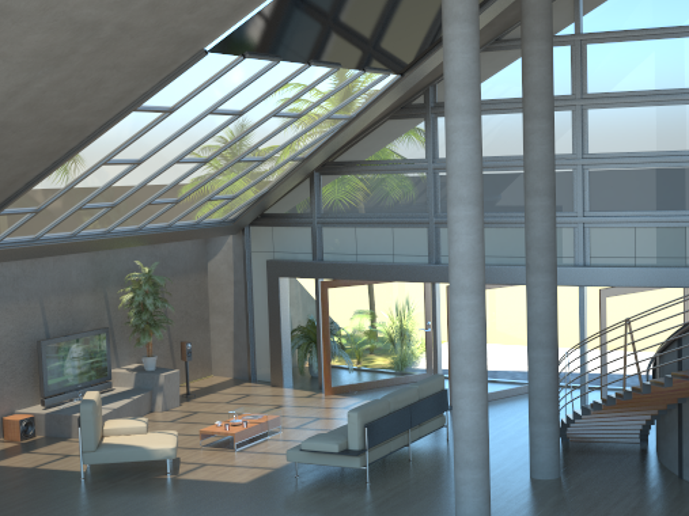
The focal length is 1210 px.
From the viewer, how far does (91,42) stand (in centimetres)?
1216

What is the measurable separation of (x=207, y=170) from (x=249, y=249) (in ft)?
14.5

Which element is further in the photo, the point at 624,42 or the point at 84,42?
the point at 624,42

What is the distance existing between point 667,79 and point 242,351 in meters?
9.35

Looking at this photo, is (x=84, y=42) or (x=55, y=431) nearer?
(x=84, y=42)

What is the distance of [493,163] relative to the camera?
18844 mm

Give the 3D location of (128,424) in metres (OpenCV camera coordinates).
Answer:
(-2.87, 2.22, 16.13)

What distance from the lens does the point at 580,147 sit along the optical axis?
59.4ft

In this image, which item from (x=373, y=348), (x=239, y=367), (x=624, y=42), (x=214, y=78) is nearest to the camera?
(x=214, y=78)

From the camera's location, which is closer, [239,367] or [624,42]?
[624,42]

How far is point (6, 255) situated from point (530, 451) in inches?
302

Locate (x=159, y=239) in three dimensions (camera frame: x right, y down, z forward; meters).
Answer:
(-3.03, -0.30, 19.94)

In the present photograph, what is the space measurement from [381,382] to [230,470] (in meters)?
5.86

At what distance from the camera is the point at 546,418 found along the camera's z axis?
47.8ft

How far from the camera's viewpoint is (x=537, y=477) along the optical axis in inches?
577

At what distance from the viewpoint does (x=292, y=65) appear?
15.4m

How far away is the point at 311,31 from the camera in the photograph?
47.9 feet

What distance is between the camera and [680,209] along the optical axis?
1757cm

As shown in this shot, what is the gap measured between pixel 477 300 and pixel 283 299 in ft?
30.6

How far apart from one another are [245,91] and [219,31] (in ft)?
6.92

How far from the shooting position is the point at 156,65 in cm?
1347

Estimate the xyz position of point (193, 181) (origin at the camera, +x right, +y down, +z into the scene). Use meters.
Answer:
(-2.24, -1.14, 18.11)

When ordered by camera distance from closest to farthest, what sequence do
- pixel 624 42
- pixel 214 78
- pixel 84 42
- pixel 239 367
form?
pixel 84 42
pixel 214 78
pixel 624 42
pixel 239 367
